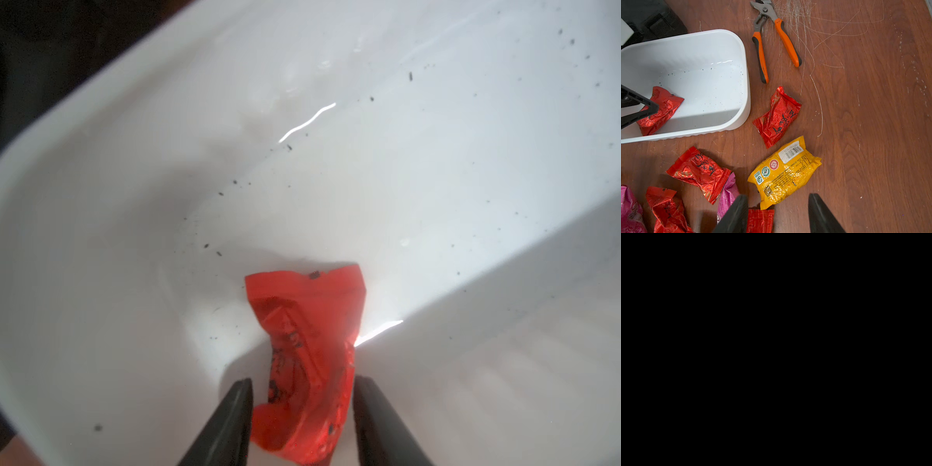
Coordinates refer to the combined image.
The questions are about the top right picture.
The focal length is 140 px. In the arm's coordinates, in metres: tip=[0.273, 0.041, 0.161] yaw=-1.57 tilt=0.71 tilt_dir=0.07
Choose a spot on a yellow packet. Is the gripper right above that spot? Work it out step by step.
Yellow packet: at (784, 171)
Going straight down, the gripper lands at: (785, 179)
Offset right in the picture ~ 0.000 m
Offset up in the picture ~ 0.012 m
Picture right, in the arm's axes = (cos(yaw), sin(yaw)) = (cos(-1.57), sin(-1.57)) = (0.001, -1.000)
Picture up, in the arm's axes = (-sin(yaw), cos(yaw)) = (1.000, 0.001)
Move = offset right * picture right + offset up * picture up = 0.000 * (0.001, -1.000) + 0.012 * (1.000, 0.001) = (0.012, 0.000) m
Goal = tip + move = (0.273, 0.041) + (0.012, 0.000) = (0.285, 0.041) m
Length of the move = sqrt(0.012**2 + 0.000**2) = 0.012 m
Lined up (within 0.02 m)? 0.012 < 0.02, so yes
